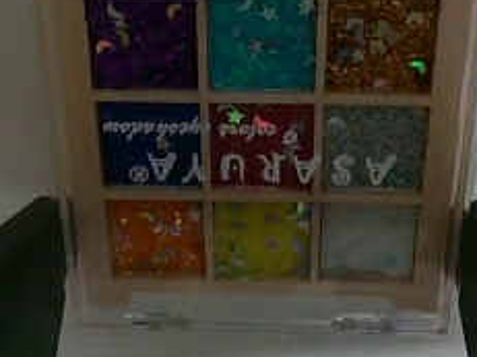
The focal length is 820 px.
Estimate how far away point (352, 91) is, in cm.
12.7
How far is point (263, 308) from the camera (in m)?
0.143
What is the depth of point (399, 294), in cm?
14.2
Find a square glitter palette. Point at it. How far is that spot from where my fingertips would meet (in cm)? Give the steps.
Where the fingertips would meet: at (264, 215), depth ≈ 14.9 cm
Square glitter palette: at (261, 108), depth ≈ 12.8 cm
Ahead = object depth − fingertip depth = 12.8 − 14.9 = -2.1 cm
Right of the fingertips ≈ 0.0 cm
Down from the fingertips ≈ -2.0 cm
Total distance = √(ahead² + right² + down²) = √((-2.1)² + 0.0² + (-2.0)²) = 2.9 cm
